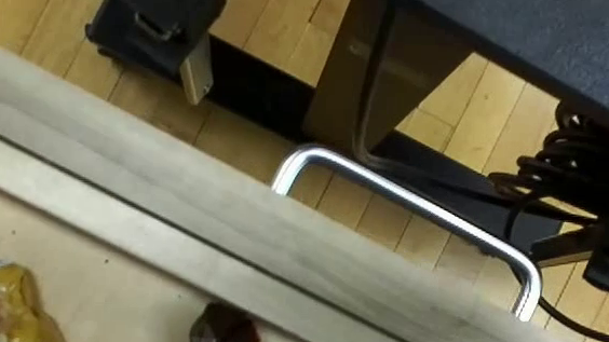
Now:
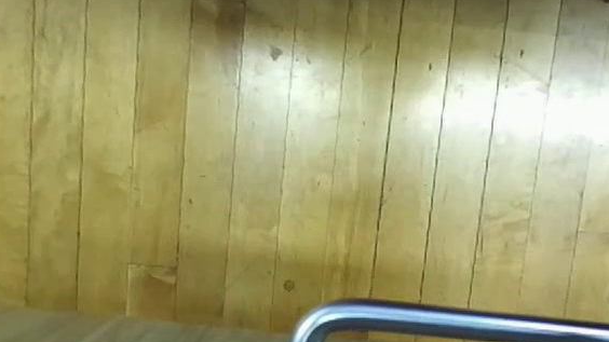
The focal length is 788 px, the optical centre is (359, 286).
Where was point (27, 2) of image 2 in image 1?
hidden
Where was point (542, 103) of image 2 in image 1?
hidden
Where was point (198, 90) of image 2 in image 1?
hidden
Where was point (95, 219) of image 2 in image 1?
out of view
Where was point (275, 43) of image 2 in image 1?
hidden
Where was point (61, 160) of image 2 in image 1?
out of view
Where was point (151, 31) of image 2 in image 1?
hidden
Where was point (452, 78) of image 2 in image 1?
hidden
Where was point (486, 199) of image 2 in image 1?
out of view
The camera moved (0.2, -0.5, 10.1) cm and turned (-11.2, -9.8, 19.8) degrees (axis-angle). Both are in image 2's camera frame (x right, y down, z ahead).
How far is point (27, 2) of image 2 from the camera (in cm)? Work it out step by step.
In image 1: hidden, so can't triangulate
Estimated depth ≈ 88.0 cm
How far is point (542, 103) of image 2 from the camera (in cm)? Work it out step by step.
In image 1: hidden, so can't triangulate
Estimated depth ≈ 89.5 cm
